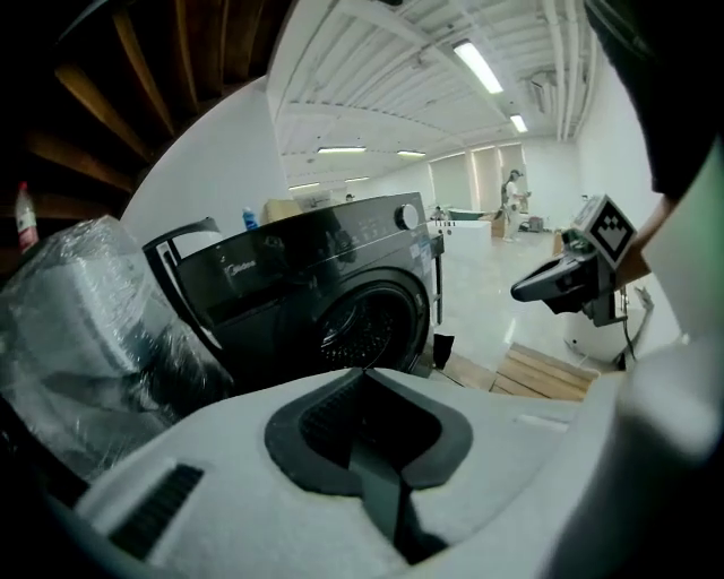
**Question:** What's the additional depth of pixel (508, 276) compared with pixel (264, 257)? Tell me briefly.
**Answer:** 1.90 m, approximately.

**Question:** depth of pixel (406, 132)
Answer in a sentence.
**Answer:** It's roughly 3.51 m from the lens.

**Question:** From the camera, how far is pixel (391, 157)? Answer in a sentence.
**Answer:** It's about 4.89 m away.

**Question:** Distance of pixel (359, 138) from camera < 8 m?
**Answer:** yep

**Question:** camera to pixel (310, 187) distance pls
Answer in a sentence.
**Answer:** I'd estimate 5.48 m.

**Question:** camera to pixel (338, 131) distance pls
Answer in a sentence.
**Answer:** The camera is 2.93 m from pixel (338, 131).

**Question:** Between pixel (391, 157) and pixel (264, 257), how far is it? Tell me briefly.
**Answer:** Approximately 6.32 m.

